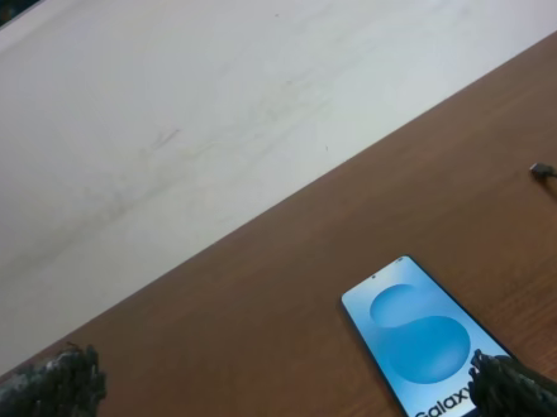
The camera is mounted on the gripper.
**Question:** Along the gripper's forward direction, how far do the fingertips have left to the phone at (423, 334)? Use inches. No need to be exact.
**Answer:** The phone at (423, 334): 6 inches.

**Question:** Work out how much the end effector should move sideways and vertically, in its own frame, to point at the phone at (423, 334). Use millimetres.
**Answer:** It's 93 millimetres to the right and 126 millimetres down in the gripper's frame.

